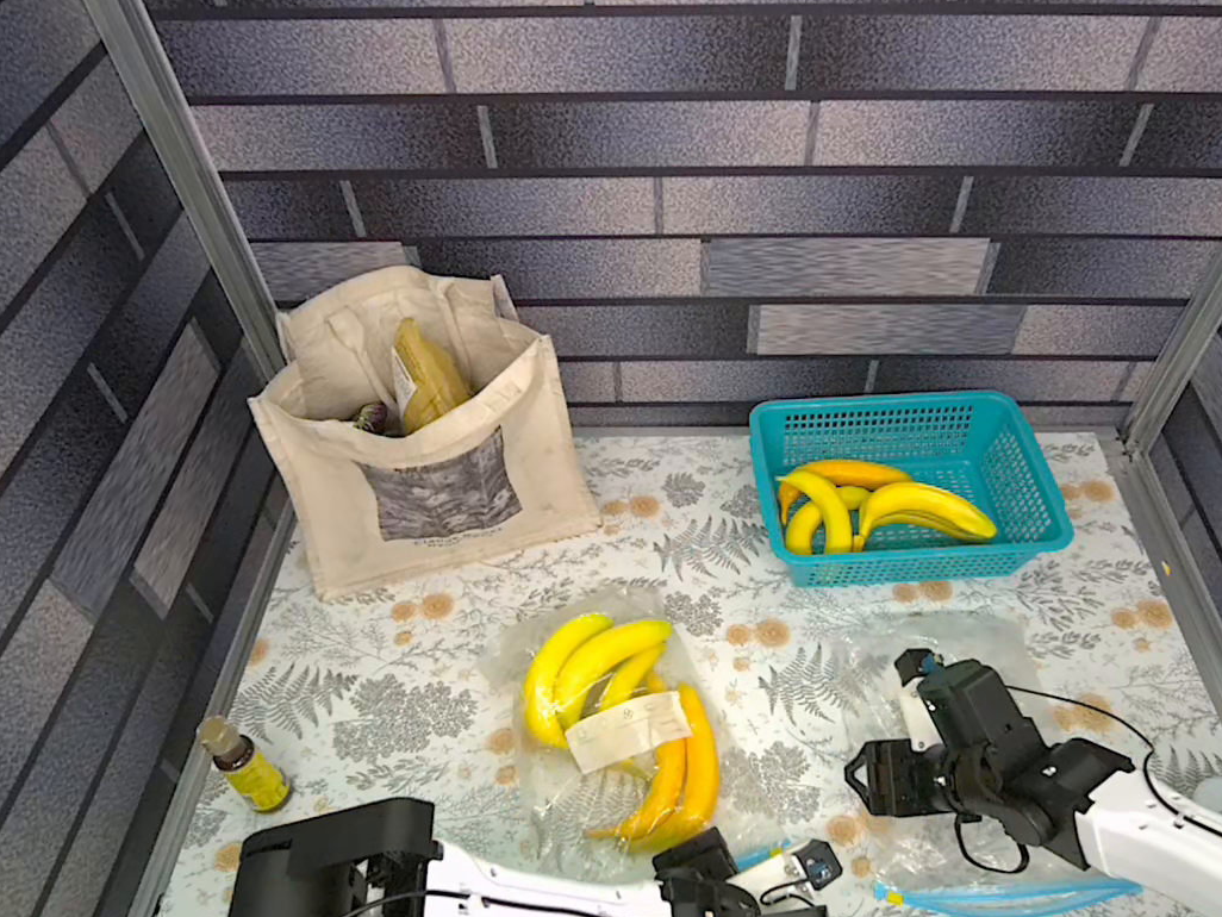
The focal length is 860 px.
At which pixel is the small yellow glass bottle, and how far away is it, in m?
(257, 777), 0.840 m
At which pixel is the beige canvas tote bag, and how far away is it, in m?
(505, 472), 0.987 m
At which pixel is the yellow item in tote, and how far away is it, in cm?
(440, 382), 95.7 cm
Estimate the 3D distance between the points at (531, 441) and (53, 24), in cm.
56.7
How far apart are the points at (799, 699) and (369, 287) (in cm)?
71.1
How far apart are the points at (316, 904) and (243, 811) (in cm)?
49.9
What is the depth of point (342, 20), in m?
0.849
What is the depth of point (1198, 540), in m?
1.134
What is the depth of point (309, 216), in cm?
101.2
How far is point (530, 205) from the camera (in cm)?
100.8
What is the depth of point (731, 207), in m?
1.014
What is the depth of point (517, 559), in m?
1.098
